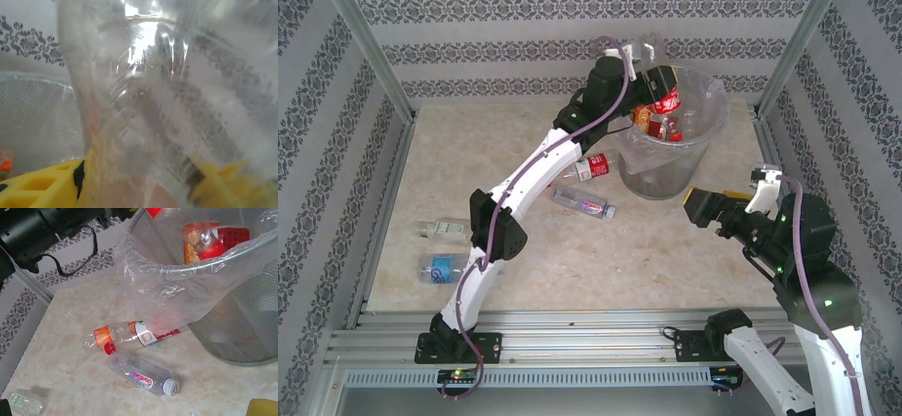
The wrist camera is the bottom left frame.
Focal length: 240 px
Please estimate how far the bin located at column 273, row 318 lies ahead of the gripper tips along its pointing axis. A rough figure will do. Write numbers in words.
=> Twenty-three centimetres
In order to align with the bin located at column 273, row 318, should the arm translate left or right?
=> Right
